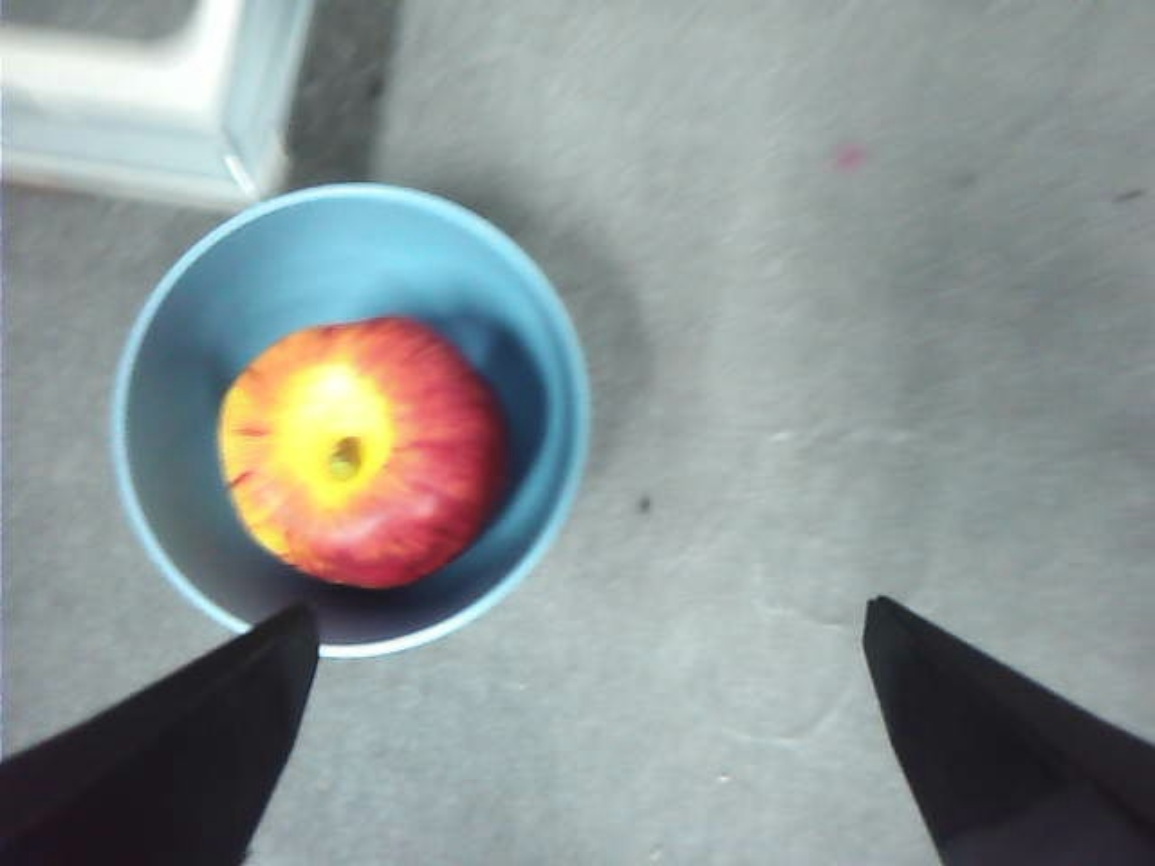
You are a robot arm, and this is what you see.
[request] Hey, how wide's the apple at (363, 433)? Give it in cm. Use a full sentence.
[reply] The span of the apple at (363, 433) from edge to edge is 6.9 centimeters.
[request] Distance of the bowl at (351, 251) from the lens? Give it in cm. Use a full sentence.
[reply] From the lens, the bowl at (351, 251) is about 23.9 centimeters away.
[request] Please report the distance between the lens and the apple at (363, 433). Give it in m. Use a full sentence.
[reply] The depth of the apple at (363, 433) is 0.198 meters.
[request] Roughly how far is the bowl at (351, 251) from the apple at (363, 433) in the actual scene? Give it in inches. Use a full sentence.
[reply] As the crow flies, the bowl at (351, 251) to the apple at (363, 433) is 2.7 inches.
